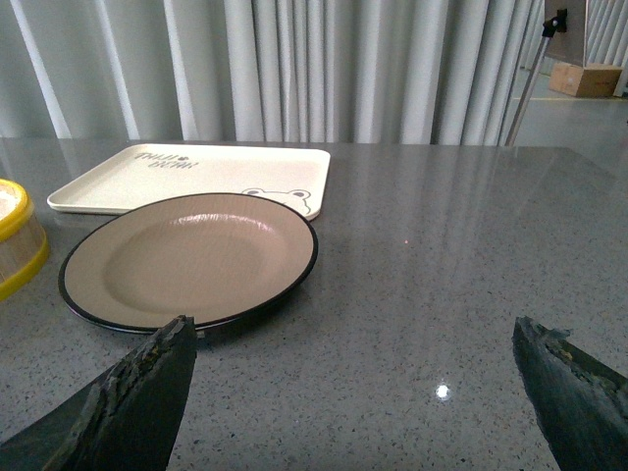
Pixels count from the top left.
Query: How far does the taupe plate located at (212, 257) sit to either side of the jaws?
Result: 11.1 cm left
Query: From the fingertips, how far forward (along the gripper axis) is the taupe plate located at (212, 257)?
Result: 25.3 cm
